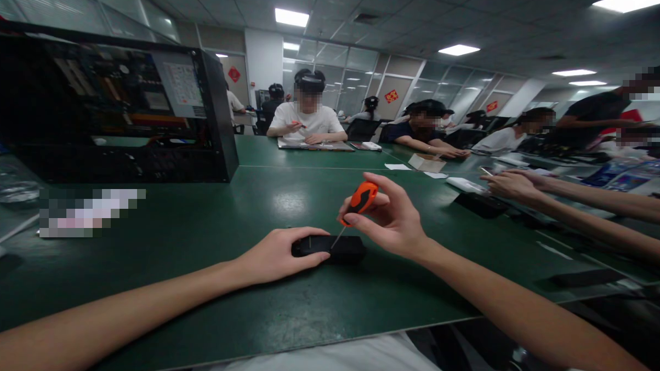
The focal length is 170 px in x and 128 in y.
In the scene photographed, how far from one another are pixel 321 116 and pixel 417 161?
2.552 feet

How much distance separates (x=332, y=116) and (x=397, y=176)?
0.83 m

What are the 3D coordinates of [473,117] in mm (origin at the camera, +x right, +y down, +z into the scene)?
(2267, -1443, 3038)

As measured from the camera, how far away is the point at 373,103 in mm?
2447

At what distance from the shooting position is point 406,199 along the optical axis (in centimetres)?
19.3

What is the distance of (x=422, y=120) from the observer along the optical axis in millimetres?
1377

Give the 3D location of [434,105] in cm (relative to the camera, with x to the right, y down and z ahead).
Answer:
(73.2, -75.3, 133.2)

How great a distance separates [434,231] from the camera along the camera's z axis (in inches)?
17.51

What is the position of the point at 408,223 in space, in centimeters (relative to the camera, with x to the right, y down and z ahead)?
(8.5, 5.7, 19.8)

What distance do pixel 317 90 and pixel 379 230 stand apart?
1158 millimetres

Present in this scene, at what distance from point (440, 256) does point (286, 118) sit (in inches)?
49.89

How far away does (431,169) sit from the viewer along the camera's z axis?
838 millimetres

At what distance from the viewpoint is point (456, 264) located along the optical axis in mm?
228

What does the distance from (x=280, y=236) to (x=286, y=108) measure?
121.7 cm

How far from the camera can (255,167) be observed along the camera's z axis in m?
0.57

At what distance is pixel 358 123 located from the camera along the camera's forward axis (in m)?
2.69

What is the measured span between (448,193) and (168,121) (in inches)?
37.23

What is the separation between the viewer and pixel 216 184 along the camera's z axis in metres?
0.47
